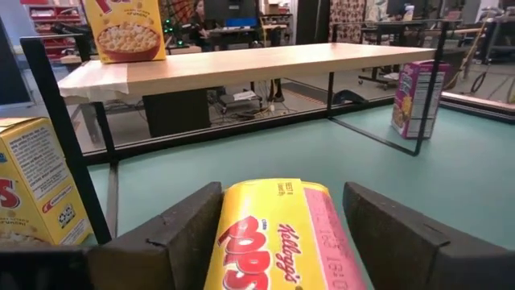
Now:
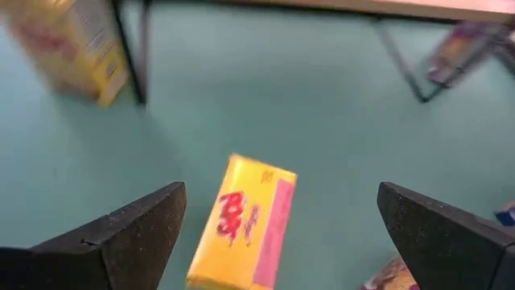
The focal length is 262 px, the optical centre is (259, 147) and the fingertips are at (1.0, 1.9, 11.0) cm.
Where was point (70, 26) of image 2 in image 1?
[8, 166]
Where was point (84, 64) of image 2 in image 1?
[30, 207]
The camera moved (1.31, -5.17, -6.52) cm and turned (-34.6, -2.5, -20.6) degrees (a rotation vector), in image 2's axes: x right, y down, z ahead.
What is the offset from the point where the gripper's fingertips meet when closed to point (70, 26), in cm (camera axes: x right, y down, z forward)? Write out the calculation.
Same point in image 1: (8, 166)
Lens distortion: small
Corrected for the turn = (8, 166) rotated by (34.6, 2.5, 20.6) degrees = (6, -121)
Disparity in y = -121 − 26 = -147 px
Pixels from centre = -121 − 147 = -268 px
Depth = (focal length × move down − pixels from centre × move ahead) / disparity = (262 × (-5.17) − (-268) × (-6.52)) / (-147) = (-1354.54 − 1747.36) / (-147) = -3101.9 / (-147) = 21.1 cm
Right of the camera ≈ -15.5 cm
Down from the camera ≈ -9.9 cm
Offset = (right, down, depth) − fingertips = (-15.5, -9.9, 21.1) − (1.0, 1.9, 11.0) = (-16.5, -11.8, 10.1) cm
Between the fingers? no
